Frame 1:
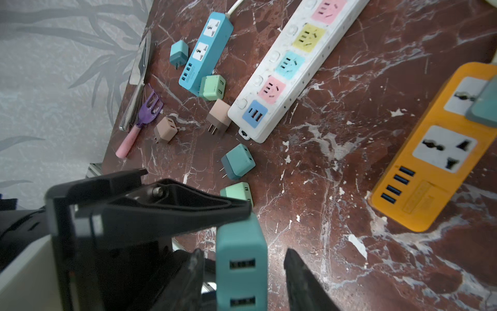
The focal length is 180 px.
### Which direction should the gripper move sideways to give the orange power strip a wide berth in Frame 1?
left

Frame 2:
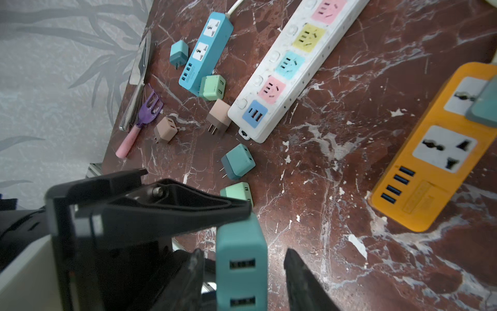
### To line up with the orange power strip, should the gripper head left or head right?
right

